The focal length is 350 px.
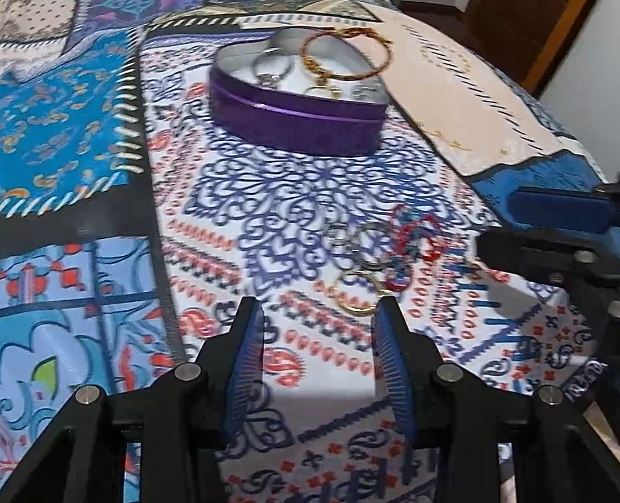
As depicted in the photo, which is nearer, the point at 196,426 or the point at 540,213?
the point at 196,426

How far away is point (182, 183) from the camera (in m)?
0.160

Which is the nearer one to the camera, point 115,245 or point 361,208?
point 115,245

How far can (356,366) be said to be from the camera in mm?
123

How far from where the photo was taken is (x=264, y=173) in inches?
6.49

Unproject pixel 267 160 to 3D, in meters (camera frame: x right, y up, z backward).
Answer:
(-0.022, 0.046, -0.170)

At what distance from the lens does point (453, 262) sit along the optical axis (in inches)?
5.84

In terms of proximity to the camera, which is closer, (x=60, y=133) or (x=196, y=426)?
(x=196, y=426)

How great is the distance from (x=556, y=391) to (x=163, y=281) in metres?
0.145

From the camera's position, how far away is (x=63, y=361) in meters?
0.106

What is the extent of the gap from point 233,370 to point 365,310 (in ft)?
0.222

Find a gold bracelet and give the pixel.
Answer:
(347, 53)

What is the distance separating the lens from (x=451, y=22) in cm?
166.2

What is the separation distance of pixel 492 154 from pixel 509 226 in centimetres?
7.2

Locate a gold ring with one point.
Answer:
(356, 293)

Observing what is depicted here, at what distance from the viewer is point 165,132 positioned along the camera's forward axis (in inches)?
7.02

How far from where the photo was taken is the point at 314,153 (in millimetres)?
178

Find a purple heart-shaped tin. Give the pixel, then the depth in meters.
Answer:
(297, 121), 0.160 meters

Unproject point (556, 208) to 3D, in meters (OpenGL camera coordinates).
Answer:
(0.105, 0.016, -0.120)

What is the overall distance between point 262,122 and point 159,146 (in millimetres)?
61
